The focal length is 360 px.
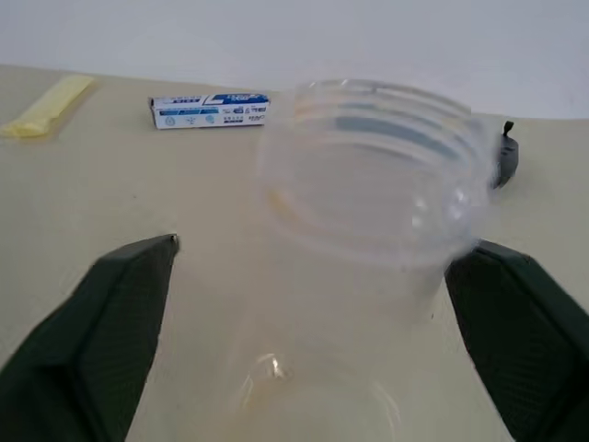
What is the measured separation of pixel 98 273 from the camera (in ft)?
0.223

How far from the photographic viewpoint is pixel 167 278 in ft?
0.308

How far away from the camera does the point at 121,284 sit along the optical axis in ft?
0.218

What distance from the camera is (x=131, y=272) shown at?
0.070 metres

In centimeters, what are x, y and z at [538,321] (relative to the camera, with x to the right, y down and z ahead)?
(4.4, 1.8, 6.3)

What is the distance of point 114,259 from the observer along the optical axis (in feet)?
0.238

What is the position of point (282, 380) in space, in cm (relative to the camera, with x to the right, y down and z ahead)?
(-0.4, 8.7, 19.7)

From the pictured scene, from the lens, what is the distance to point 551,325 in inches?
2.39

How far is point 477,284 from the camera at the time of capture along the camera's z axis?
8.2cm

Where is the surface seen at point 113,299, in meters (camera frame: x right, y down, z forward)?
(-0.031, 0.014, 0.063)

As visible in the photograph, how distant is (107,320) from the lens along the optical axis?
0.061m

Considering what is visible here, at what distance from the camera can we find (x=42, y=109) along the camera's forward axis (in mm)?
476
